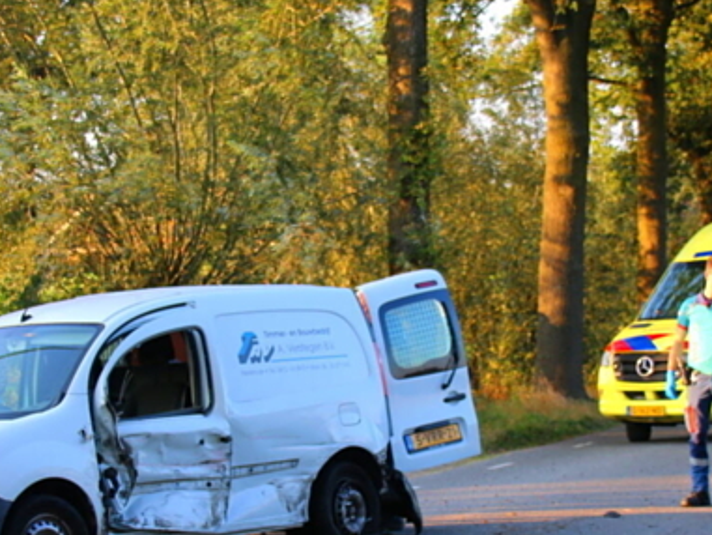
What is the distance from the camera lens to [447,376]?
42.0 ft

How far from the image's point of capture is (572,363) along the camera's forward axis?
24598 millimetres

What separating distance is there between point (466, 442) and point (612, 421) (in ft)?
41.0

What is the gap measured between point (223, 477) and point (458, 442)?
8.24ft

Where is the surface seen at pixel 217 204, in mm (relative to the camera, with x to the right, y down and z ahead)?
(-1682, -754, 20695)

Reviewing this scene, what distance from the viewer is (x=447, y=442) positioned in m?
12.6

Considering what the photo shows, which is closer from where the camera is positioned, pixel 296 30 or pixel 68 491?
pixel 68 491

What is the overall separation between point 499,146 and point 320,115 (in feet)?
23.8

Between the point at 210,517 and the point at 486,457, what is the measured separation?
30.8 feet

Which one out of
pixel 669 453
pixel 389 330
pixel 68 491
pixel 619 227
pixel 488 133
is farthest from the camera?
pixel 619 227

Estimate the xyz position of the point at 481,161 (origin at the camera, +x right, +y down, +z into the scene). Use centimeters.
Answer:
(205, -172, 2806)

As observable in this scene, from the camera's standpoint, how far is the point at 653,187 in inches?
1181

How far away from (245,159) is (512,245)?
8367 millimetres

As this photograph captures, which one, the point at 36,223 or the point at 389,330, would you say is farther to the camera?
the point at 36,223

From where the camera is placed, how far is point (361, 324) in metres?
12.1

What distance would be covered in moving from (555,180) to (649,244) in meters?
5.61

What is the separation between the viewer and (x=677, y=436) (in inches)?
871

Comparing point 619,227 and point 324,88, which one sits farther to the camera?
point 619,227

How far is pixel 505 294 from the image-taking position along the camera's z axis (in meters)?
28.0

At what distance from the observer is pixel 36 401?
402 inches

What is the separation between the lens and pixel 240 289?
11.5 meters

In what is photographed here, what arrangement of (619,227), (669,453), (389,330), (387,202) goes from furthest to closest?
(619,227) > (387,202) > (669,453) > (389,330)

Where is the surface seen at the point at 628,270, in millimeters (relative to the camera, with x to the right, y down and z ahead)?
(5314, 67, 33290)
